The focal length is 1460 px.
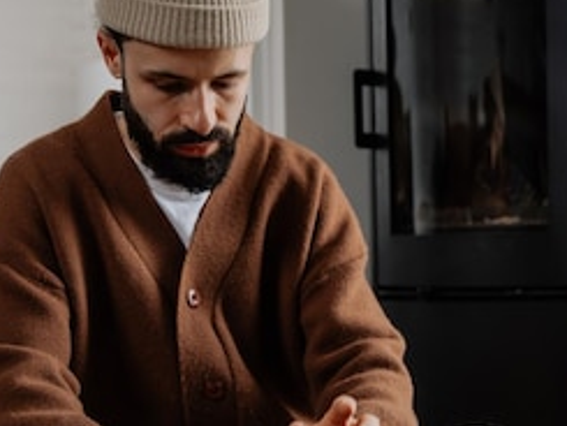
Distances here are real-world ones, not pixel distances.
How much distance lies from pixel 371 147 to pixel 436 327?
39cm

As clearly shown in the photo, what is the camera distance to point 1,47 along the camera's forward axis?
7.57 m

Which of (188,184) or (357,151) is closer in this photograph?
(188,184)

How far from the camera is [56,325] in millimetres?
1715

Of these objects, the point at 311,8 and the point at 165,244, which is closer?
the point at 165,244

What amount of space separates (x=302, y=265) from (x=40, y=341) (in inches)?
13.3

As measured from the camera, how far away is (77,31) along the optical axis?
7.75 meters

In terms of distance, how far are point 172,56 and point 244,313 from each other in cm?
34

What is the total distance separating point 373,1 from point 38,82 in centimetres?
498

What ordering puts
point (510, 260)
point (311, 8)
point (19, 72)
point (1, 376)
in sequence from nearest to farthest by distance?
point (1, 376)
point (510, 260)
point (311, 8)
point (19, 72)

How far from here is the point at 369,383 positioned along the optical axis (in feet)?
5.32

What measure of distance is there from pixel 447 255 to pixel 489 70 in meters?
0.35

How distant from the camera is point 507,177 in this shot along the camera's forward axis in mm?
2694

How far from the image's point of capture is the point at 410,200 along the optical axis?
2840mm

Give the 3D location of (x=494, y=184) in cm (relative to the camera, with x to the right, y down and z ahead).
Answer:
(39, -5, 271)

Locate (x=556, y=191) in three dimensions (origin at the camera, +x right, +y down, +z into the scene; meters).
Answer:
(0.49, -0.04, 2.62)

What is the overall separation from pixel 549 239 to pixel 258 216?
0.94 metres

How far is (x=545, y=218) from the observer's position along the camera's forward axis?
2.65 metres

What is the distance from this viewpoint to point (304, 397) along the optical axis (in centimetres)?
190

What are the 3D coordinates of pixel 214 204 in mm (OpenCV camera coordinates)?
(-85, -9, 1823)

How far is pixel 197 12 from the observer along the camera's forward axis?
1.64 metres

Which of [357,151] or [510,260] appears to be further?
[357,151]

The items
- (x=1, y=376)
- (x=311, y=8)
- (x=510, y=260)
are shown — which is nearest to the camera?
(x=1, y=376)
